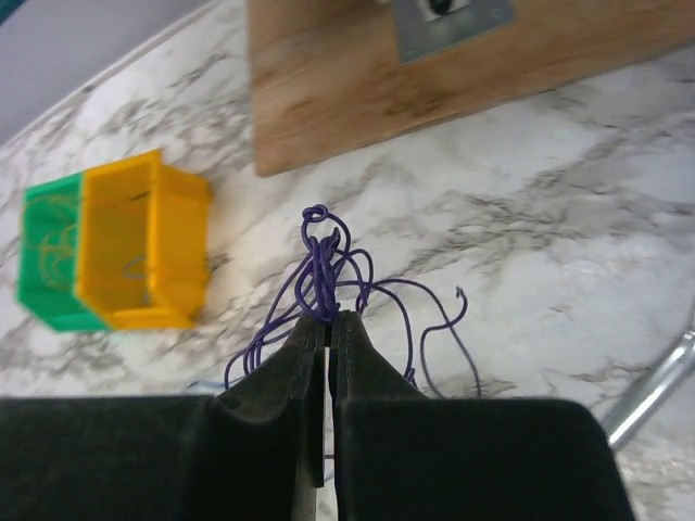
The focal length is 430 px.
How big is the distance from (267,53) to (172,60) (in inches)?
6.93

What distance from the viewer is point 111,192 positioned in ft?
1.604

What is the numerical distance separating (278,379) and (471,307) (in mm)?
285

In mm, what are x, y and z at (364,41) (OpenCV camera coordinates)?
(13, -212, 407)

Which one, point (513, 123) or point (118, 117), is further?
point (118, 117)

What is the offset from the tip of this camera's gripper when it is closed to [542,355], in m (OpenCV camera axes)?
(0.150, 0.050, 0.169)

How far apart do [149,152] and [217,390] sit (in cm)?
25.6

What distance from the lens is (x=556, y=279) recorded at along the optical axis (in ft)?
1.049

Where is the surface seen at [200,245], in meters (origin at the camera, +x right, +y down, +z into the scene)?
(-0.167, -0.019, 0.474)

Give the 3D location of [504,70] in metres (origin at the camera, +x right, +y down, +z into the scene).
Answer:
(0.126, -0.157, 0.345)

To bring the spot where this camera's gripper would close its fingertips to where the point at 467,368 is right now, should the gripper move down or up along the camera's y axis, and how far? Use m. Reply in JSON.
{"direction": "down", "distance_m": 0.065}

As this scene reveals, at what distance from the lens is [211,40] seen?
525 mm

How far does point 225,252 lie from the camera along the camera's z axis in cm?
47.1

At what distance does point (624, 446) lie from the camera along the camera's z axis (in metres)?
0.287

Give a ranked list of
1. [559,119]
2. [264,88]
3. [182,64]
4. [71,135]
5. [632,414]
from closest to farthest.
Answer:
[632,414]
[559,119]
[264,88]
[182,64]
[71,135]

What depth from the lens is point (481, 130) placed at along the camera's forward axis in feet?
1.178

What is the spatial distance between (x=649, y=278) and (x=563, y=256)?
57mm

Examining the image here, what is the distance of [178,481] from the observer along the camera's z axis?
1.19 inches

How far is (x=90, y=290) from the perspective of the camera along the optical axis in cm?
45.7

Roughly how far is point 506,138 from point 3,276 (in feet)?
2.528

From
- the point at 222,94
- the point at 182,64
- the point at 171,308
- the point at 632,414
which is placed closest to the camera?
the point at 632,414

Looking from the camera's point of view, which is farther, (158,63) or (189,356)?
(158,63)

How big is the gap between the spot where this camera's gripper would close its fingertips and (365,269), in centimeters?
24.4

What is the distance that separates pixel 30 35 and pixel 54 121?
0.468 ft

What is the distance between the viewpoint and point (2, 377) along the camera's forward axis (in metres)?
0.641

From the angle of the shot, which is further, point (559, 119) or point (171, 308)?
point (171, 308)

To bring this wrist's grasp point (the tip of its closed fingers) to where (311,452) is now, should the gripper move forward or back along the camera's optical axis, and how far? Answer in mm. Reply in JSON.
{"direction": "back", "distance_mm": 72}
